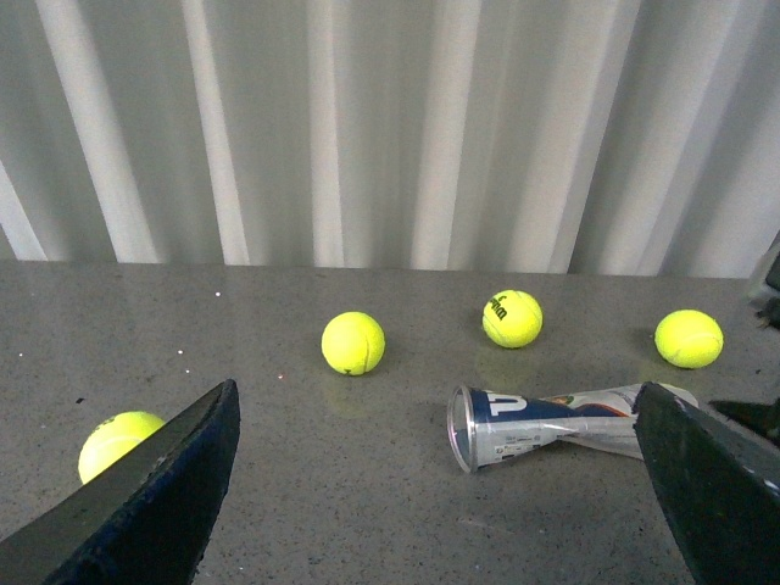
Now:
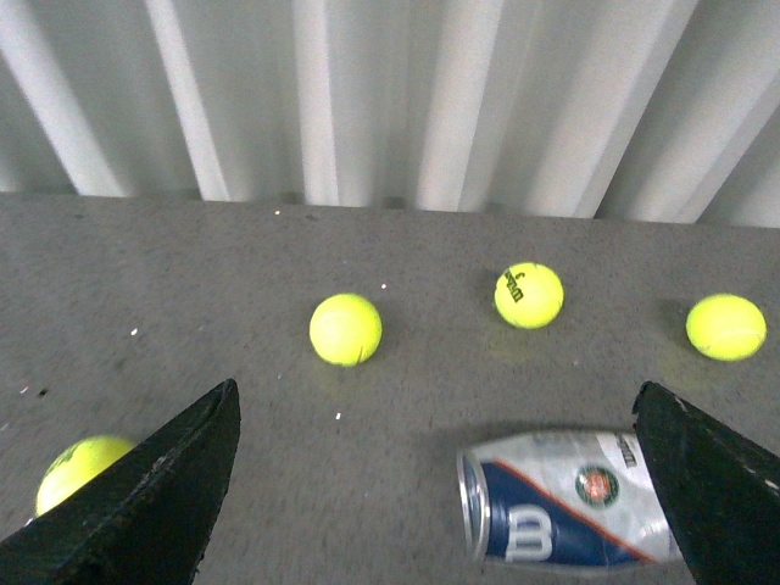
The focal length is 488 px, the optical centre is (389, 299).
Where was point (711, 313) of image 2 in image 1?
[674, 323]
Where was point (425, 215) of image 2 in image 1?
[419, 272]
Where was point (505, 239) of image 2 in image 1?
[490, 288]
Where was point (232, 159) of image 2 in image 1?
[253, 227]
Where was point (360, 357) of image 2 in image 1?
[366, 364]
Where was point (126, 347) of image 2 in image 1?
[156, 367]
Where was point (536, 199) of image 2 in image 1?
[514, 257]
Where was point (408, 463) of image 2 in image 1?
[413, 450]
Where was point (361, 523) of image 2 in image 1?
[371, 496]
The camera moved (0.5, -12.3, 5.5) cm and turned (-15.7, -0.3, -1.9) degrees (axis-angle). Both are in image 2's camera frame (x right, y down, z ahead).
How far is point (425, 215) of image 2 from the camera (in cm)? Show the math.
In image 1: (419, 272)
Lens distortion: small
Corrected for the turn = (419, 272) rotated by (15.7, 0.3, 1.9) degrees = (427, 133)
Parallax in y = 133 − 215 = -82 px
Pixels from centre = 133 − 299 = -166 px
Depth = (focal length × move down − pixels from centre × move ahead) / parallax = (488 × (-12.3) − (-166) × 5.5) / (-82) = (-6002.4 − (-913)) / (-82) = -5089.4 / (-82) = 62.1 cm
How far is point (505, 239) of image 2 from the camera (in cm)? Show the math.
In image 1: (490, 288)
Lens distortion: small
Corrected for the turn = (490, 288) rotated by (15.7, 0.3, 1.9) degrees = (500, 153)
Parallax in y = 153 − 239 = -86 px
Pixels from centre = 153 − 299 = -146 px
Depth = (focal length × move down − pixels from centre × move ahead) / parallax = (488 × (-12.3) − (-146) × 5.5) / (-86) = (-6002.4 − (-803)) / (-86) = -5199.4 / (-86) = 60.5 cm
